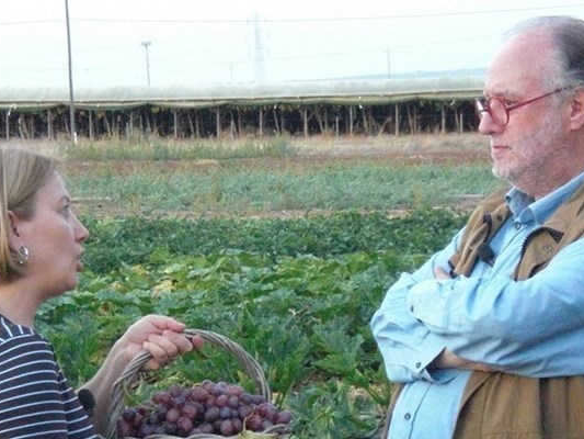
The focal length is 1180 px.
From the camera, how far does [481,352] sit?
285 cm

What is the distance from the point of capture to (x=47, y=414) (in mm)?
2499

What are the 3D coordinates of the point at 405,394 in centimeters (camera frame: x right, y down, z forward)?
(30, 47, 313)

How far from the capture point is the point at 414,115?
1871 inches

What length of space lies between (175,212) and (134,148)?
16.6 m

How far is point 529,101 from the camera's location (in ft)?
10.3

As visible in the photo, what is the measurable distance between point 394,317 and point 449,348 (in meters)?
0.27

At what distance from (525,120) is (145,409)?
127 cm

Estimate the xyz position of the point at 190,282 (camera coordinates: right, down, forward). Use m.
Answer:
(-0.72, 0.45, 8.38)

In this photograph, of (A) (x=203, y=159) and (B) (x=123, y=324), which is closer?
(B) (x=123, y=324)

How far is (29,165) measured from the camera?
273 centimetres

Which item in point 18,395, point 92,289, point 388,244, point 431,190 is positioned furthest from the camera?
point 431,190

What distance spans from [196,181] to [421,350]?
2189 cm

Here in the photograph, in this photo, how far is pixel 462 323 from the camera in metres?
2.86

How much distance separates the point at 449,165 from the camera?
29.9 m

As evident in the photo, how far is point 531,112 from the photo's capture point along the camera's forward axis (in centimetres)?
315

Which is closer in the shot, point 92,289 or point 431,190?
point 92,289

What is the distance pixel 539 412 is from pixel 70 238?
1.18 meters

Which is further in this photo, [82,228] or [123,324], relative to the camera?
[123,324]

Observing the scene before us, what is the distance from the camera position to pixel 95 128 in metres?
50.7

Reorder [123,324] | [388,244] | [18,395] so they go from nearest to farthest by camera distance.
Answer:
[18,395] < [123,324] < [388,244]

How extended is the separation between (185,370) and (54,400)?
9.27 ft

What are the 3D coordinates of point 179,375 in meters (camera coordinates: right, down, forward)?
(-0.54, 0.74, 5.62)
